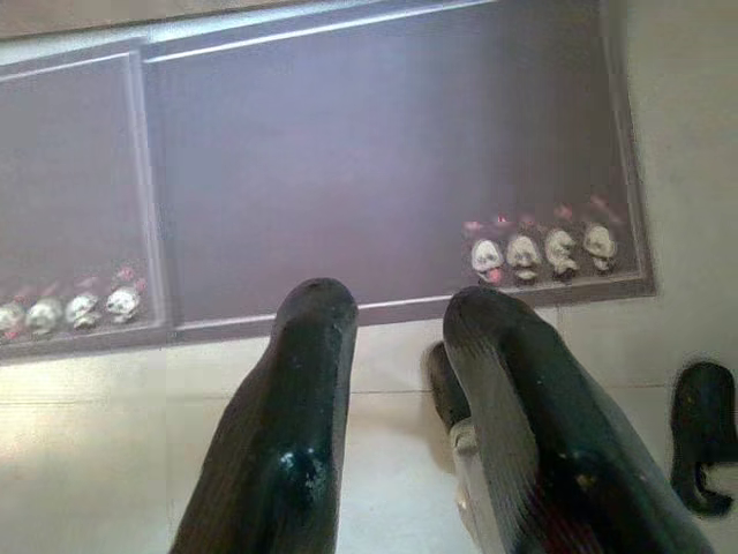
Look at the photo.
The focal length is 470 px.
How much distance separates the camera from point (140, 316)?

Roughly 0.700 m

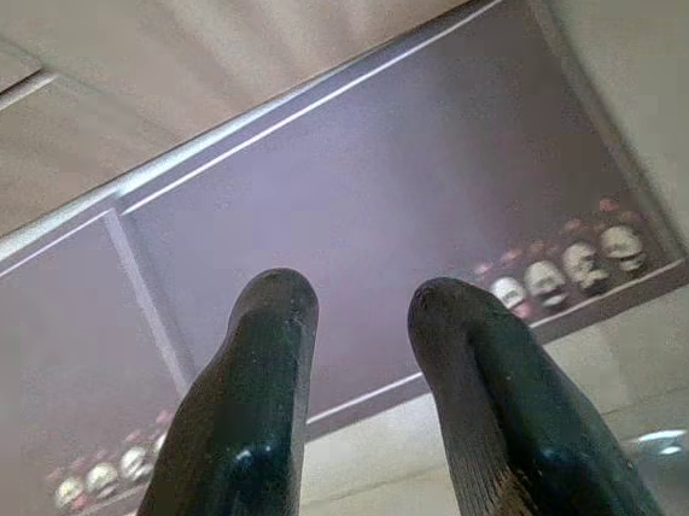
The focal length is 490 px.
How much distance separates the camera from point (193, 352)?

Roughly 0.736 m

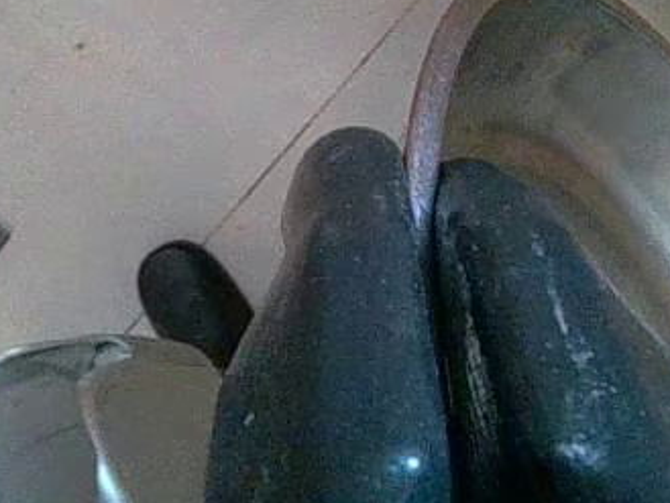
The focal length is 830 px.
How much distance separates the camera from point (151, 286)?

Roughly 0.627 m

